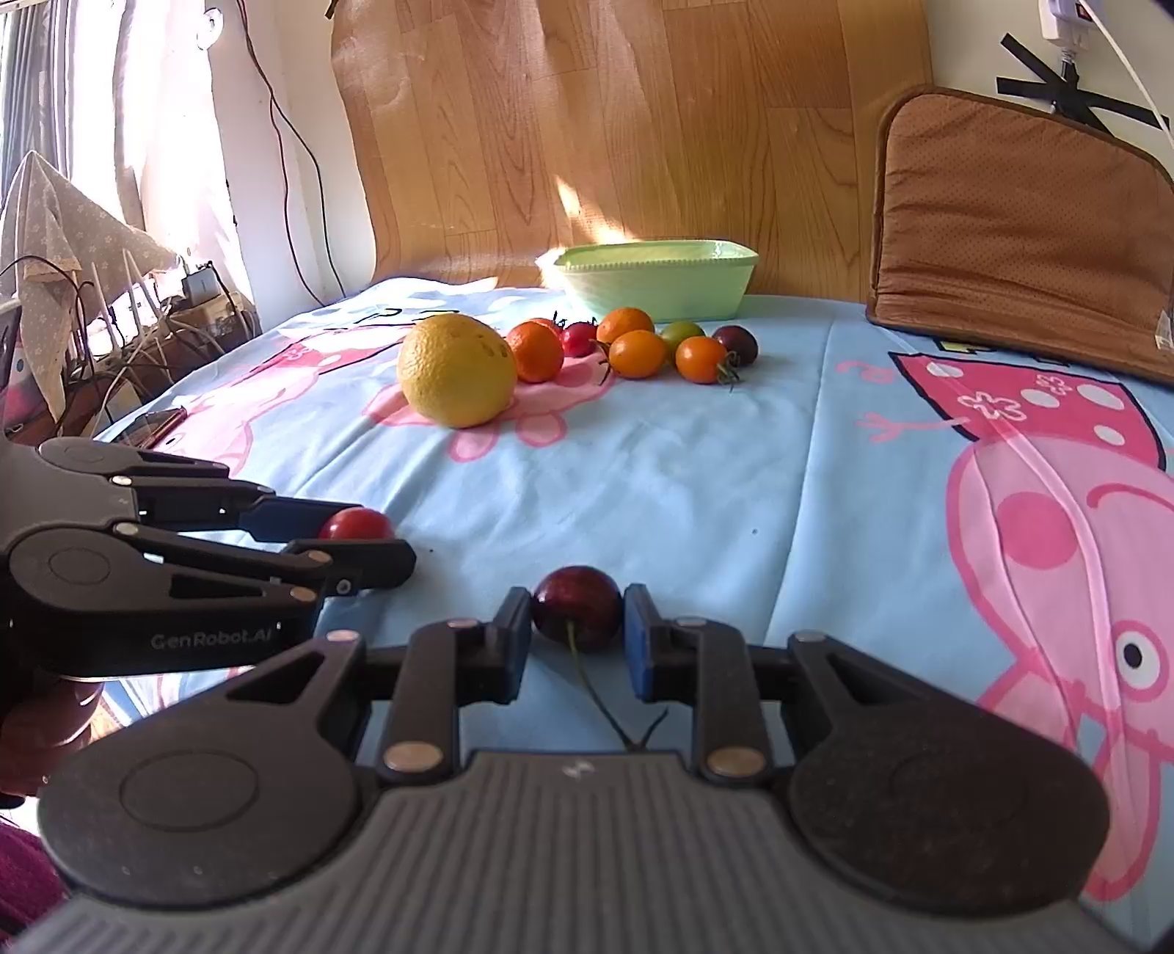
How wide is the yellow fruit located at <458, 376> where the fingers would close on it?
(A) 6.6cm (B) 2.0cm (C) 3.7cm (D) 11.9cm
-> A
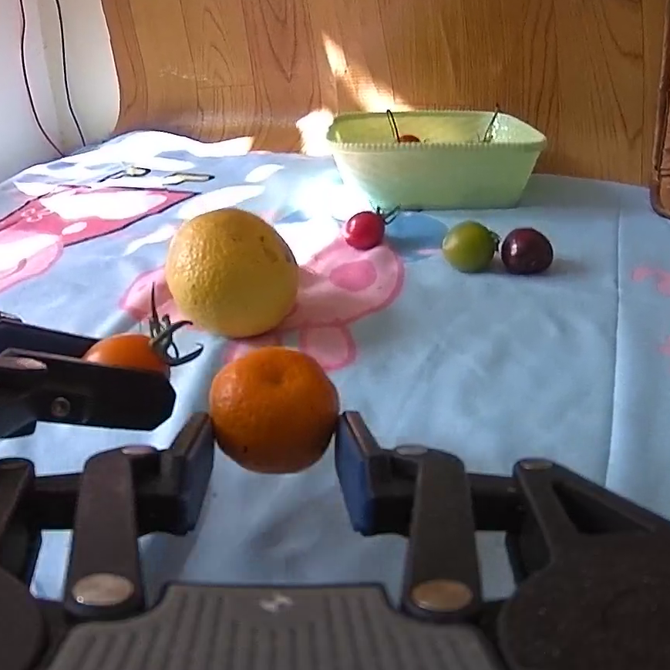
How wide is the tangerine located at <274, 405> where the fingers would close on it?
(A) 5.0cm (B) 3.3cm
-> B
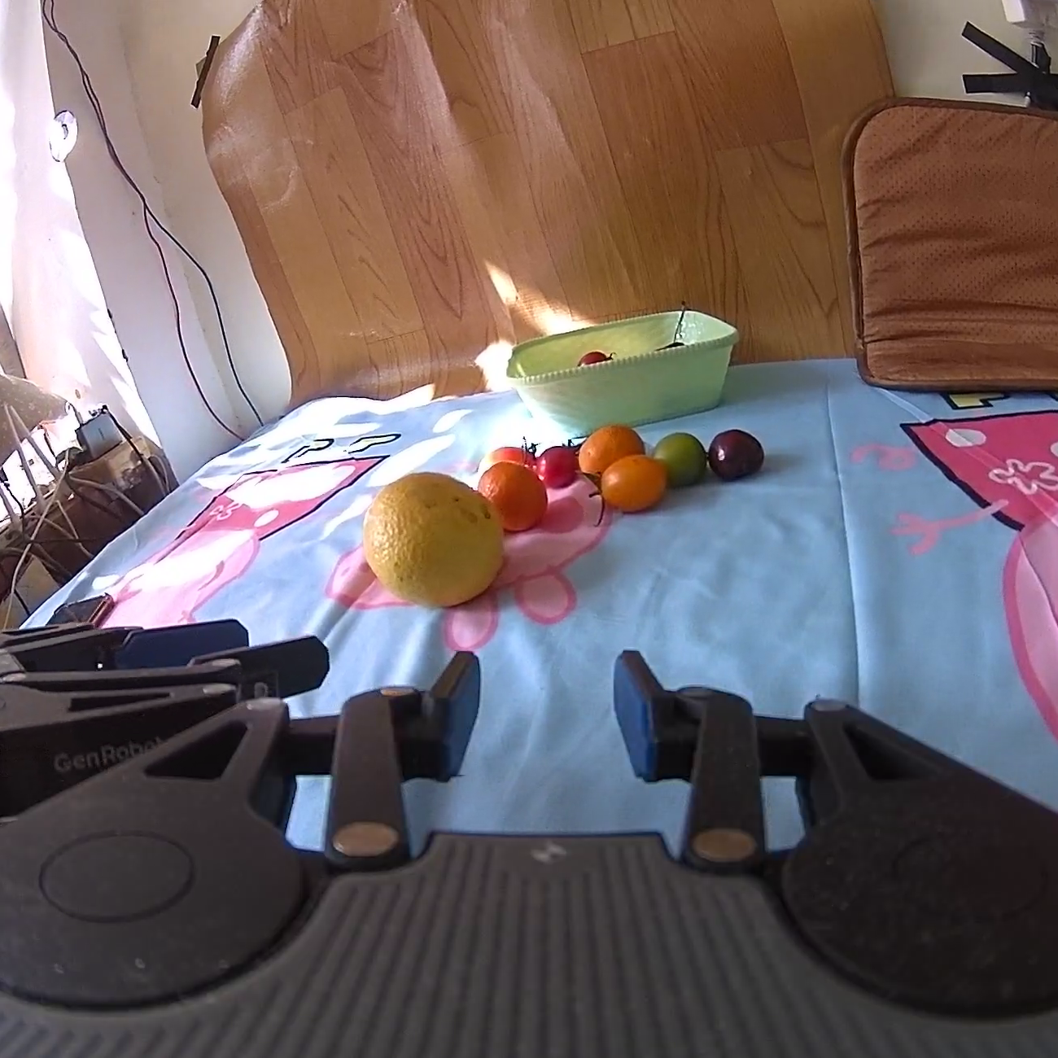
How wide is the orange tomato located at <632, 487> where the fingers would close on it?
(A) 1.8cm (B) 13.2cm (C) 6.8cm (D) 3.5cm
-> D
